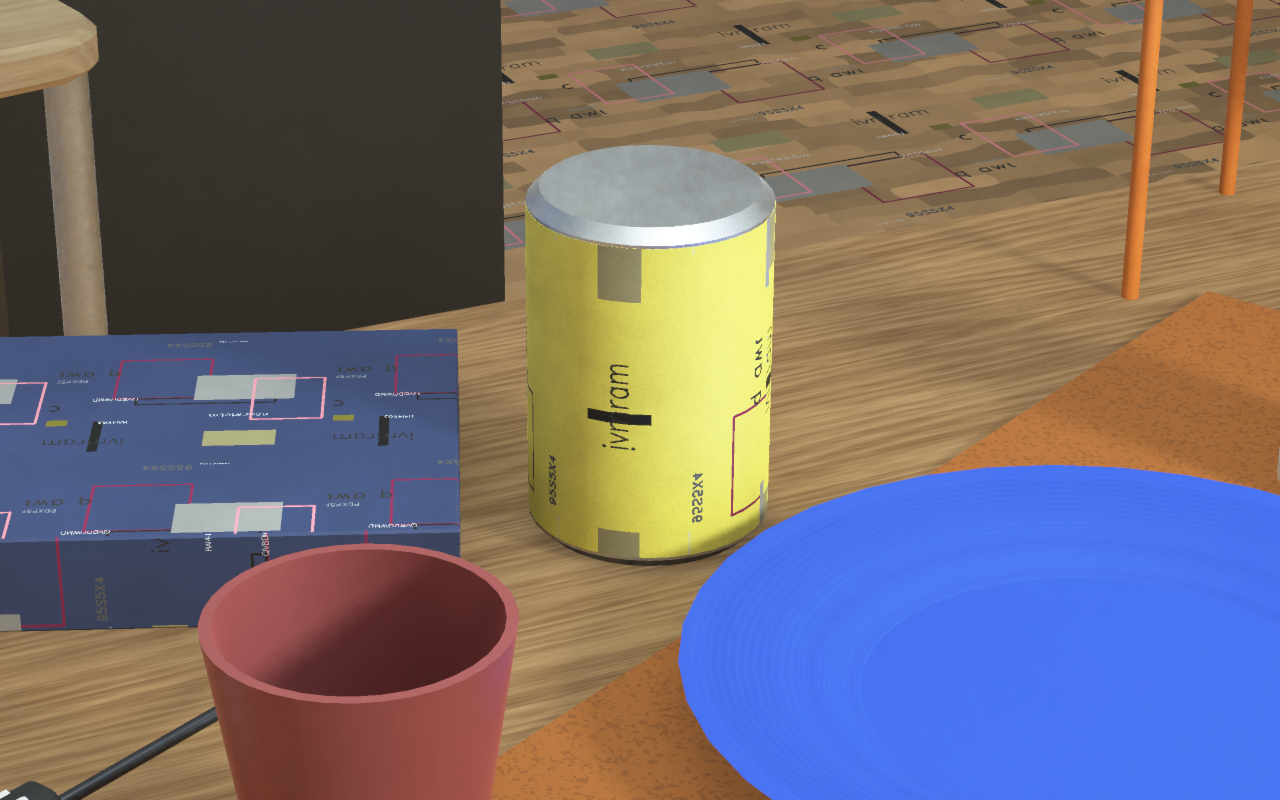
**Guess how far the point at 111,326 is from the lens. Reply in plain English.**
The point at 111,326 is at a depth of 236.8 cm.

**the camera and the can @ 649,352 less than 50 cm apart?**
No.

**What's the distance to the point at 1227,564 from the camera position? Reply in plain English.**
Relative to the camera, the point at 1227,564 sits at a depth of 89.1 cm.

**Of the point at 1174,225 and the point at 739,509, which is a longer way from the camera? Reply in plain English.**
Of the point at 1174,225 and the point at 739,509, the one farther from the camera is the point at 1174,225.

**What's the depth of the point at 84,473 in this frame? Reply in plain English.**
The distance between the lens and the point at 84,473 is 89.7 cm.

